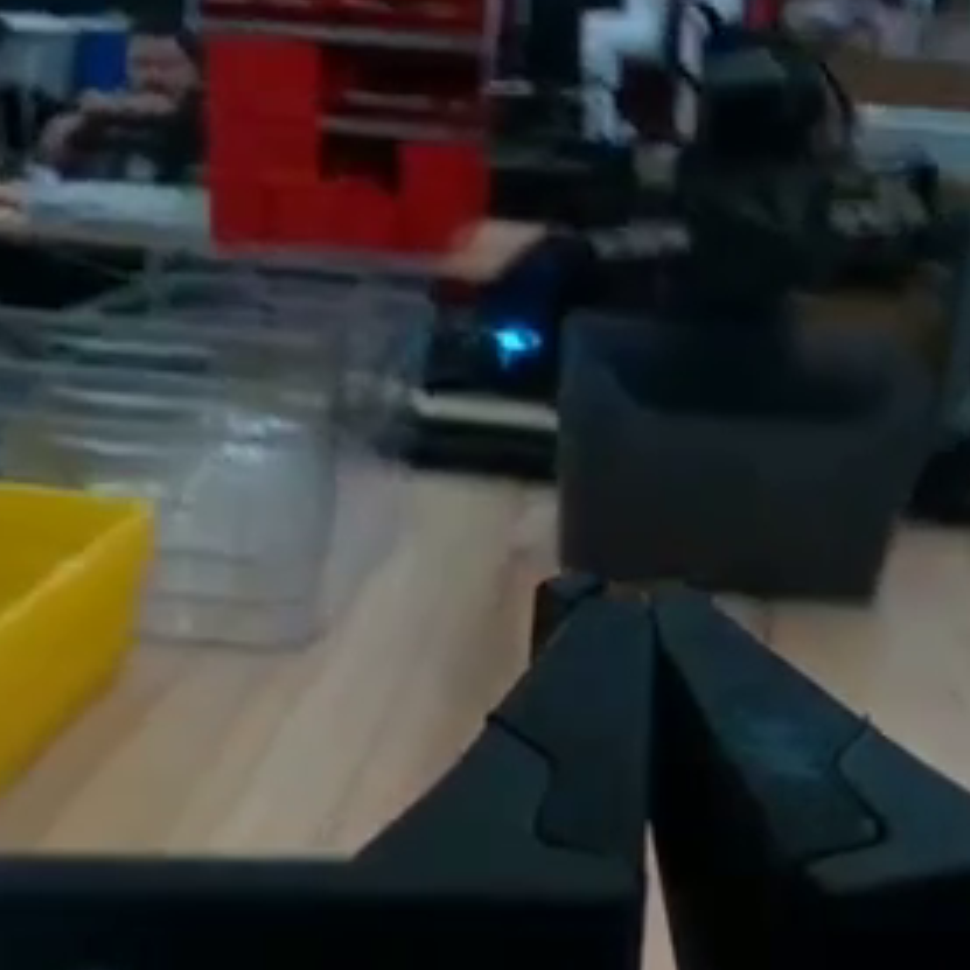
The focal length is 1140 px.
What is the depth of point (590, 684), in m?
0.08
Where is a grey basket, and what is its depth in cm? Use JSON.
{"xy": [744, 435], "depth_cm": 57.8}
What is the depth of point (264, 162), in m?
2.10
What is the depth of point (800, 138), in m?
0.59
